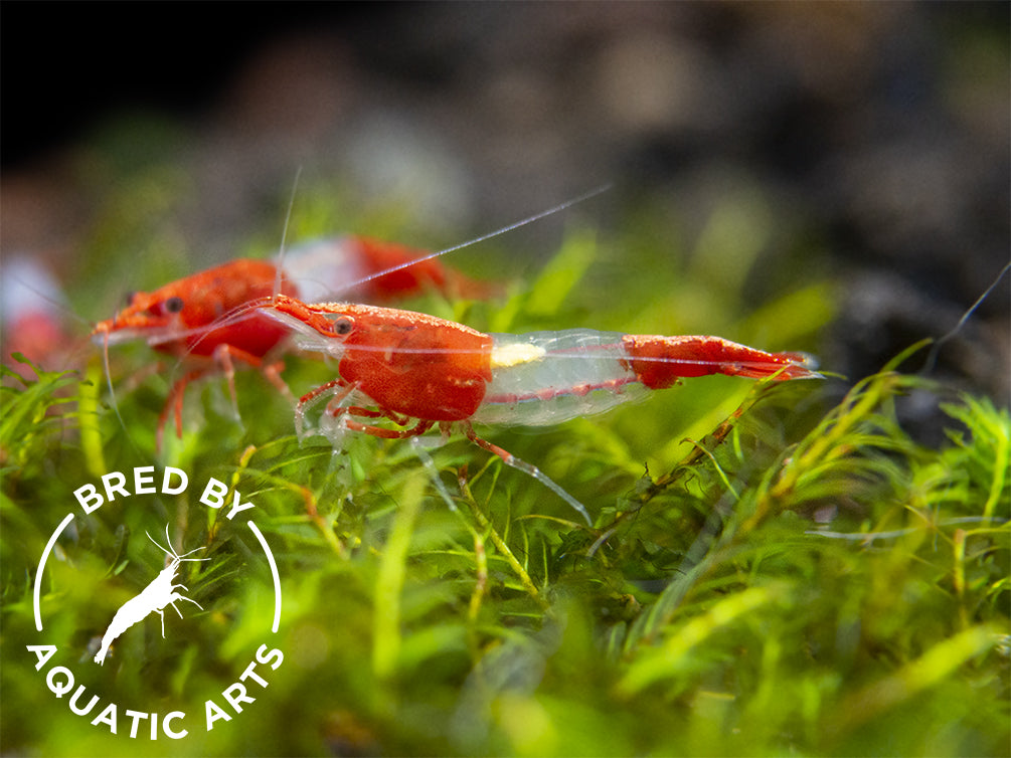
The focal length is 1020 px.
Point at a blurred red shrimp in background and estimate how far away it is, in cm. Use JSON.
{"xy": [249, 280], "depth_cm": 4.6}
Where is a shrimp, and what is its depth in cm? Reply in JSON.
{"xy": [495, 373], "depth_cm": 3.8}
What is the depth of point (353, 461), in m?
0.038
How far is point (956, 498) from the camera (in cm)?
4.1
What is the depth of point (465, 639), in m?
0.034
